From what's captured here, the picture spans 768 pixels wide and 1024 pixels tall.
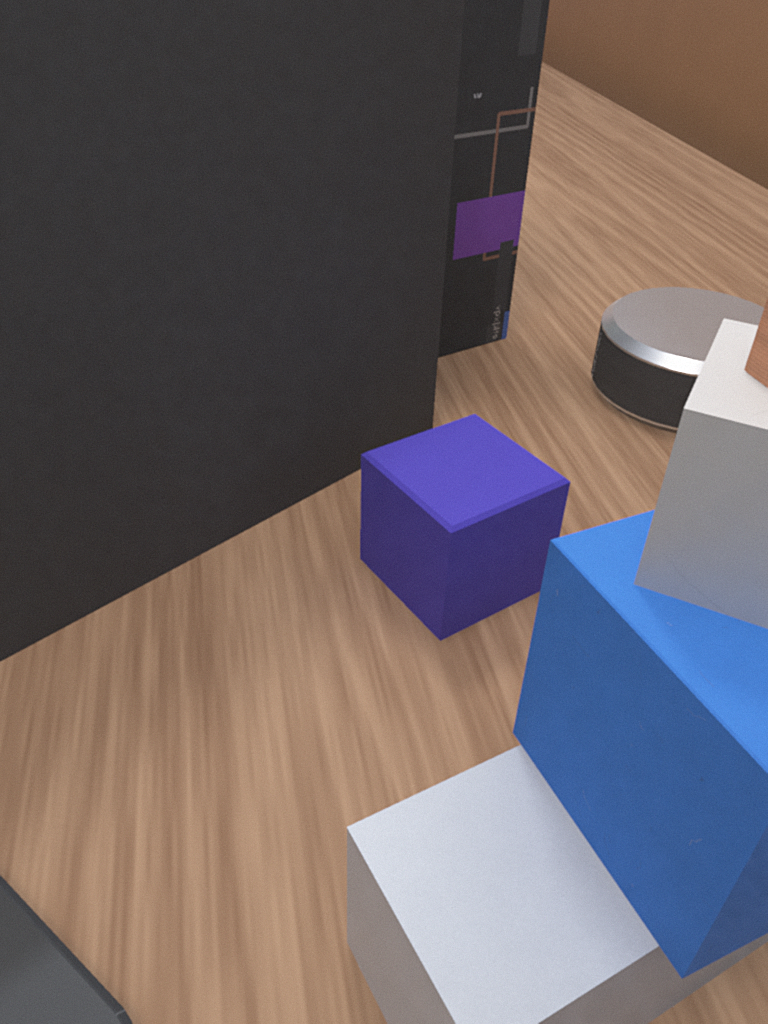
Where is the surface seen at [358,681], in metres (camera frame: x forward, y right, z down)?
(0.248, -0.008, 0.050)

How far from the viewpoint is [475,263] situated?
390 mm

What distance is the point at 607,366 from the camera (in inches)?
14.55

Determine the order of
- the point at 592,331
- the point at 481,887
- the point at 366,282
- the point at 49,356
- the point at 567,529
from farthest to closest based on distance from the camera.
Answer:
the point at 592,331 → the point at 567,529 → the point at 366,282 → the point at 49,356 → the point at 481,887

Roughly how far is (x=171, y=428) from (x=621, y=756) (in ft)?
0.557

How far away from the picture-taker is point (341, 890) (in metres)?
0.198

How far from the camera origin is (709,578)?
0.423 ft

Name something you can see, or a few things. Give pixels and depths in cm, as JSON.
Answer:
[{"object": "block", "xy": [458, 522], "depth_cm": 23.5}]

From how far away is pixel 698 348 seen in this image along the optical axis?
349 mm

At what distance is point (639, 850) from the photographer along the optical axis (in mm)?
142

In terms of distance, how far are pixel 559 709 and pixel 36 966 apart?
0.400 feet

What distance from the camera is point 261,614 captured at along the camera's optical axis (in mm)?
269

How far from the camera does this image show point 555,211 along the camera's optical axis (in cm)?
58.9

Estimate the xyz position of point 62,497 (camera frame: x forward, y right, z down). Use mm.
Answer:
(239, -92, -4)

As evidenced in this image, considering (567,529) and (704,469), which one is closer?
(704,469)

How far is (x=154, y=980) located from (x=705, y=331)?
317 mm

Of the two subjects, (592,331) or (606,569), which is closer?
(606,569)

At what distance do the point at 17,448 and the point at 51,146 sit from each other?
3.00 inches
